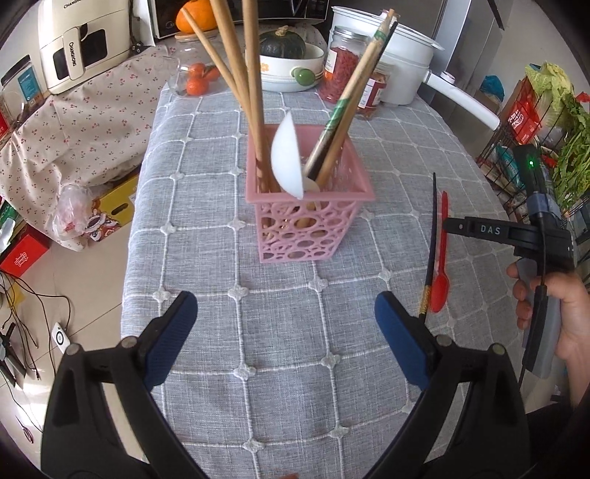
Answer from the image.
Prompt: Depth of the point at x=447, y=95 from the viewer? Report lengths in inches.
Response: 12.7 in

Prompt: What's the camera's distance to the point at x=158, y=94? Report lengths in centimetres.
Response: 40.0 cm

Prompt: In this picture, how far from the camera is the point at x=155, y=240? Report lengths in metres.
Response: 0.205 m

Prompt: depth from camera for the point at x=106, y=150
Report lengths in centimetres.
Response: 39.4 cm

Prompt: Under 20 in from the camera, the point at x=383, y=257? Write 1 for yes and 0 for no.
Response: 1

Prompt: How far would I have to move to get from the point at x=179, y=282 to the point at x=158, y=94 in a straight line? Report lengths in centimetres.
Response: 47.3 cm

